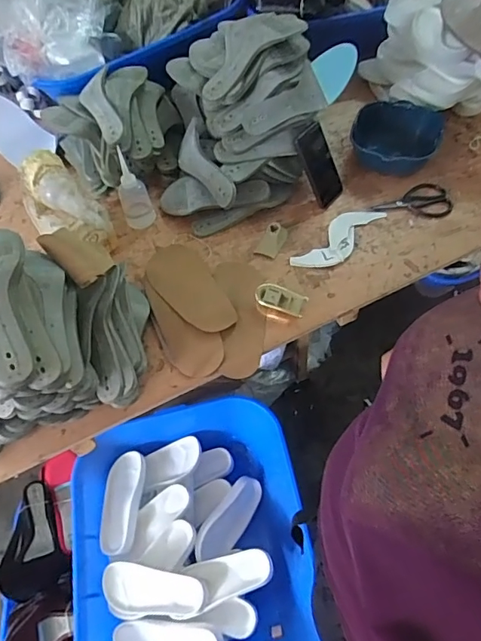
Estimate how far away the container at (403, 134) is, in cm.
106.7
